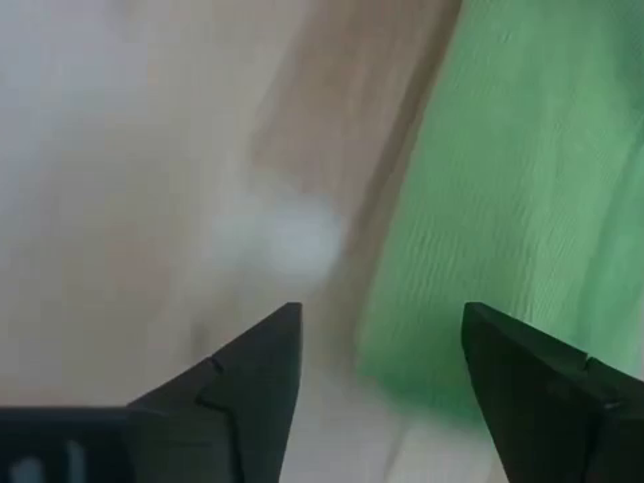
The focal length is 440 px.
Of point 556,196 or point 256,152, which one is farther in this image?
point 556,196

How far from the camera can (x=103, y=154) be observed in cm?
11.5

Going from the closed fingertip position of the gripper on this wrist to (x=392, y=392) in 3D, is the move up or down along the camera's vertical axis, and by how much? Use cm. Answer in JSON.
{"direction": "down", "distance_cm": 3.2}

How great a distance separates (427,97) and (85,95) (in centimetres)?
10.6

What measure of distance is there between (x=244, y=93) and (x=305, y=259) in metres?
0.05

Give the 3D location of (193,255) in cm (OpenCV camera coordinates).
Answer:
(-3.5, 0.4, 12.2)

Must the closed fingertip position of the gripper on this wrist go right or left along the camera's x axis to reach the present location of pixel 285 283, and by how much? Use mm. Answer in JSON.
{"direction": "left", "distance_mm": 27}

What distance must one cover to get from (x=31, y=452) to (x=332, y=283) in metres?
0.10

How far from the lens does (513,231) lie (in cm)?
16.1

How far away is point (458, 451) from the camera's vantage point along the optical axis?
0.15 meters

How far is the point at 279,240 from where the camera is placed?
132 millimetres

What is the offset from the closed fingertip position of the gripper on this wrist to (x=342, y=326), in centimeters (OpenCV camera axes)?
(-0.9, 0.8, 3.0)

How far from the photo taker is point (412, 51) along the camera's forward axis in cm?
15.0

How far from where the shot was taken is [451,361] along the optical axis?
5.94 inches

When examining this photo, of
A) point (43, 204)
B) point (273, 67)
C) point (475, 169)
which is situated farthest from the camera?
point (475, 169)

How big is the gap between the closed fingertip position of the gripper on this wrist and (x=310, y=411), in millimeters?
46

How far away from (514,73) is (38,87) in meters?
0.15

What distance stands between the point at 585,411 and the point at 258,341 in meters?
0.05

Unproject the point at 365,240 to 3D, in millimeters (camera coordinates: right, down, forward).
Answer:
(14, 0, 143)

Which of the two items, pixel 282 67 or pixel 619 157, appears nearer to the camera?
pixel 282 67

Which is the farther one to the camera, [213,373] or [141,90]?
[141,90]

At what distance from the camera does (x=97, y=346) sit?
0.371 ft

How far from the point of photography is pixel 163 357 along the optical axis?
0.390 feet

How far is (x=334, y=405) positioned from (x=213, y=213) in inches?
2.76

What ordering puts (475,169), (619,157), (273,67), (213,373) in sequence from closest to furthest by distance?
1. (213,373)
2. (273,67)
3. (475,169)
4. (619,157)

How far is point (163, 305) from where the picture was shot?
119 mm

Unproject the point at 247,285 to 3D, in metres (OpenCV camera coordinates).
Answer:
(-0.021, 0.013, 0.128)
